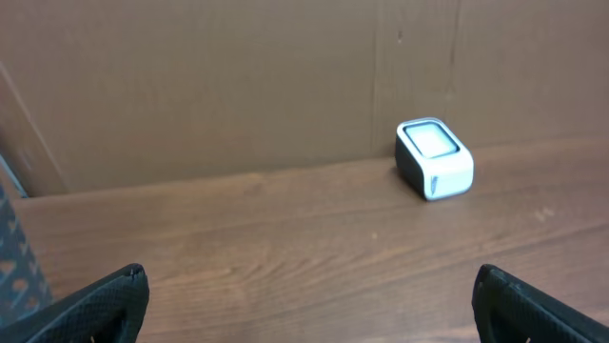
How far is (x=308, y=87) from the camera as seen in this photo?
57.2 centimetres

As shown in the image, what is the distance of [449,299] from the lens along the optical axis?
1.108ft

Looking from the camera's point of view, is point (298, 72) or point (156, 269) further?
point (298, 72)

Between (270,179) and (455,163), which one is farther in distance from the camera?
(270,179)

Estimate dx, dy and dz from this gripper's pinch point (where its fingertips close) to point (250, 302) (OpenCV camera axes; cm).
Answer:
(-6.4, 11.6, 26.1)

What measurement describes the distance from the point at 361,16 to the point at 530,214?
0.408 metres

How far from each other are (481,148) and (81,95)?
0.795m

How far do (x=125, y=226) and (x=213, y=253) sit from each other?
18.8 cm

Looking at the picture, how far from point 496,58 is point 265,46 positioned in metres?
0.423

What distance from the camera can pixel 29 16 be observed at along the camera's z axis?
1.657 feet

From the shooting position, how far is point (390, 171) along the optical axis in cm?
58.7

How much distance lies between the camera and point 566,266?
363mm

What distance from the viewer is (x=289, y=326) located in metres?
0.327

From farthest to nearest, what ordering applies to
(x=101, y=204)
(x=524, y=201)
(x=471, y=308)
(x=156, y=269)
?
(x=101, y=204) → (x=524, y=201) → (x=156, y=269) → (x=471, y=308)

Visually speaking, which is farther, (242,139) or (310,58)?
(242,139)

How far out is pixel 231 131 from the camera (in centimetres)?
60.9

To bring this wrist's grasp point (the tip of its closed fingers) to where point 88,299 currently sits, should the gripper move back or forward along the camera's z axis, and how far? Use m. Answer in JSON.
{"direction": "back", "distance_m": 0.024}

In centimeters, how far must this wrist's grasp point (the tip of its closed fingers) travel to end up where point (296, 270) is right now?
31.2

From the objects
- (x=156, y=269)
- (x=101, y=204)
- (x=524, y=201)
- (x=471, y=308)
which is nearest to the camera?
(x=471, y=308)

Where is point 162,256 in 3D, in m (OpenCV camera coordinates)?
(-0.205, 0.119, 0.437)

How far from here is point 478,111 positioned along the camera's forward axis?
61.5 centimetres

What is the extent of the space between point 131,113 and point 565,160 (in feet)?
2.708

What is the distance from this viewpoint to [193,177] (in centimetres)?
65.7

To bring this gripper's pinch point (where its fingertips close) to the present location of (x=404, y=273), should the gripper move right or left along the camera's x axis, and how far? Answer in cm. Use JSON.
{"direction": "right", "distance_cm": 12.0}

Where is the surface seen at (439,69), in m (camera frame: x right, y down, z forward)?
(0.244, -0.191, 0.568)

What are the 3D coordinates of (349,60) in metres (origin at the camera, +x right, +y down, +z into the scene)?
(0.077, -0.200, 0.552)

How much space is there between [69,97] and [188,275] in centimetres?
43.3
